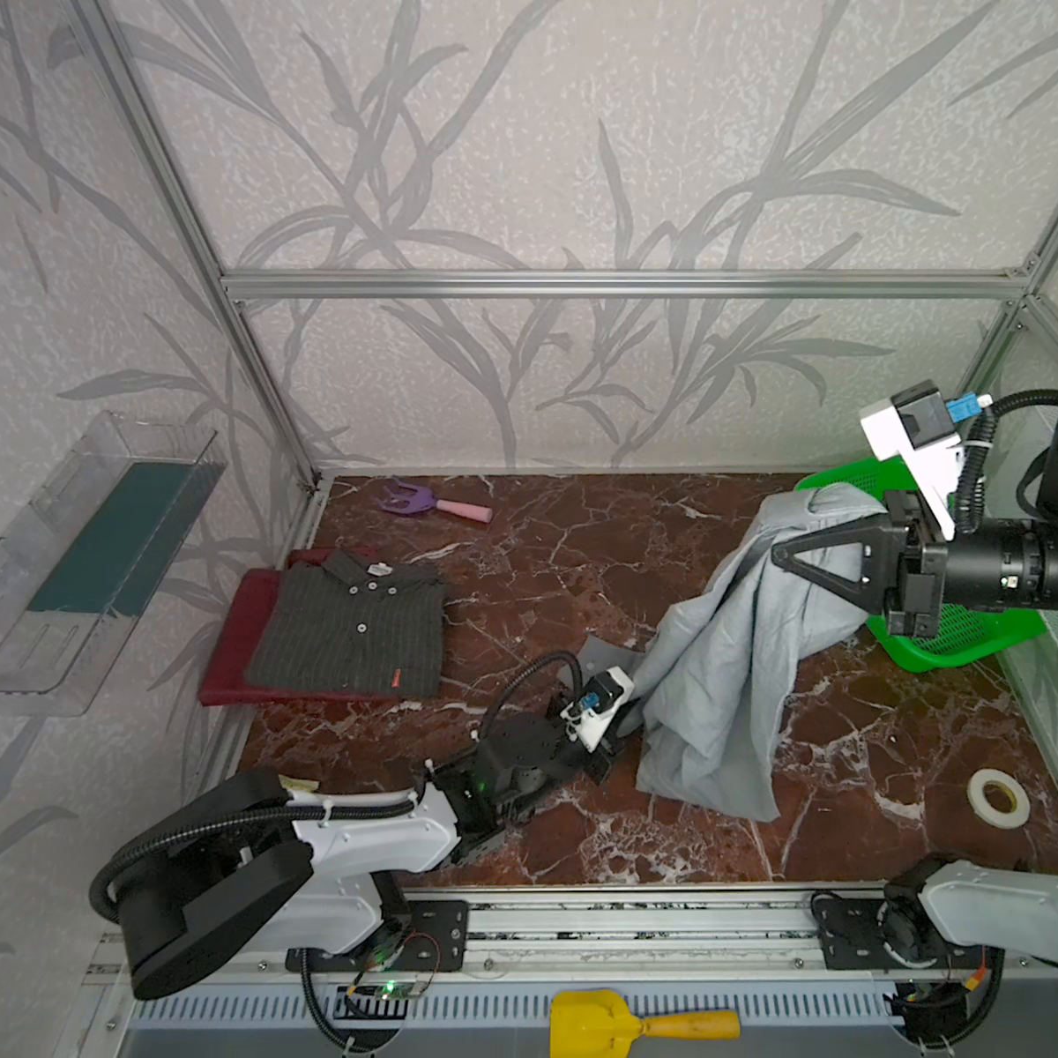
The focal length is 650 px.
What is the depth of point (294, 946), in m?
0.747
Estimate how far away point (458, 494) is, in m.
1.222
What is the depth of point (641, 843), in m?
0.830
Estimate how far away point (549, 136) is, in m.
0.841
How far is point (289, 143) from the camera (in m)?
0.838
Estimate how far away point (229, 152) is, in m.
0.847
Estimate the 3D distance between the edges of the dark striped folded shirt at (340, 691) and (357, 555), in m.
0.228
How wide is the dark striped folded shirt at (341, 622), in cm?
23.6
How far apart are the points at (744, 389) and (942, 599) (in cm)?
82.7
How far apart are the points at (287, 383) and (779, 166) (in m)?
0.850
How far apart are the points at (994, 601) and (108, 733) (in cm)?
92.9
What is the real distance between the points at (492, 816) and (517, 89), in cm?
84.2
